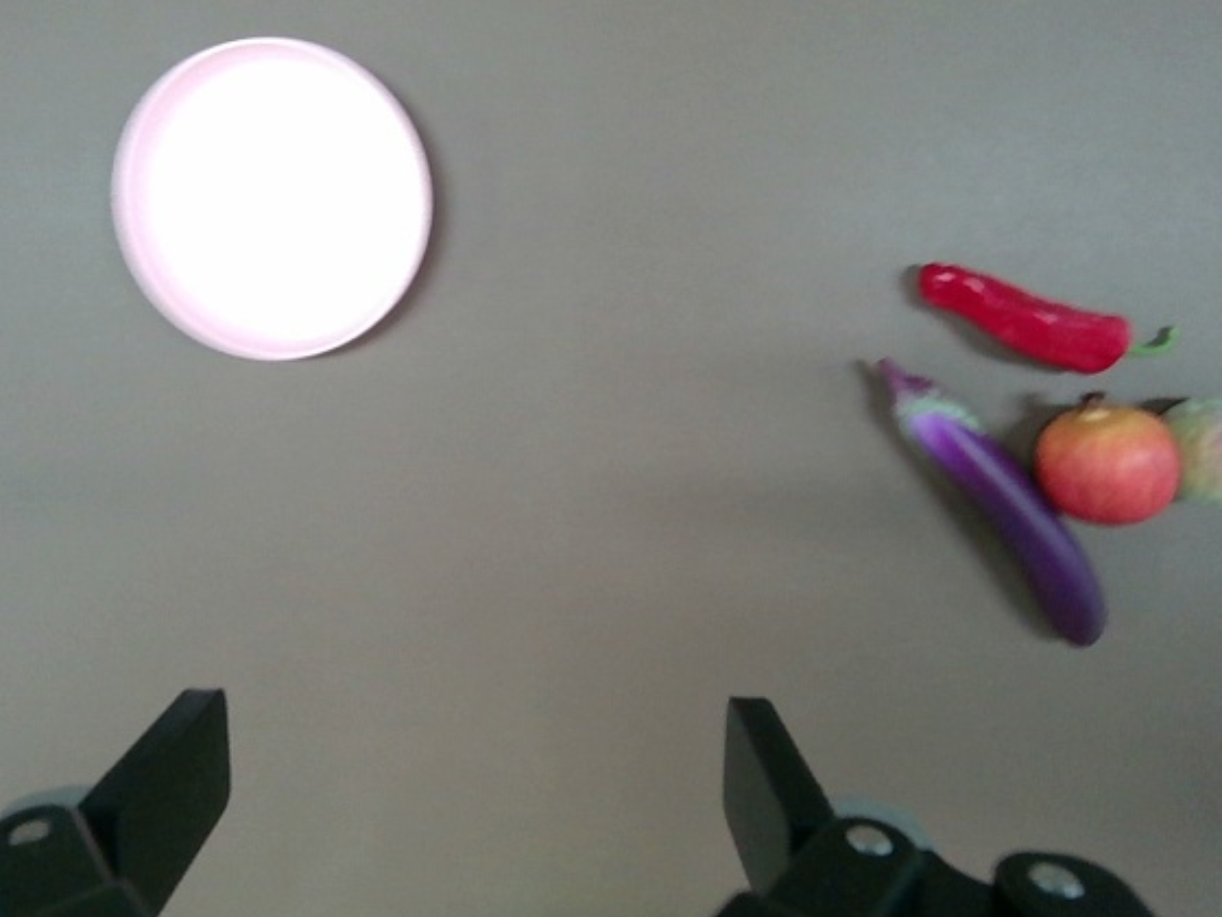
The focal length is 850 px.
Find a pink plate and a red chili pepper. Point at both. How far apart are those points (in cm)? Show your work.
Pink plate: pixel (269, 177), depth ≈ 55.2 cm
Red chili pepper: pixel (1059, 335), depth ≈ 52.4 cm
Difference in the image plane ≈ 51.2 cm
Depth difference = 55.2 - 52.4 = 2.8 cm
Straight-line distance = sqrt(difference in the image plane^2 + depth difference^2) = sqrt(51.2^2 + 2.8^2) = 51.3 cm
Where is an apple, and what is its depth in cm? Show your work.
Position in the image: (1107, 461)
Edges: (1087, 521), (1127, 406)
Size in pixels = sqrt((1127 - 1087)^2 + (521 - 406)^2) = 122 px
Actual size ≈ 7.6 cm
Depth = focal length * actual size / size in pixels = 850 * 7.6 / 122 = 53.0 cm
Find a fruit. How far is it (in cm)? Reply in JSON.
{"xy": [1190, 433], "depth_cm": 53.4}
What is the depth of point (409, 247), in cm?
54.4
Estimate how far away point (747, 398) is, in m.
0.573
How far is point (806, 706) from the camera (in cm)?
61.0
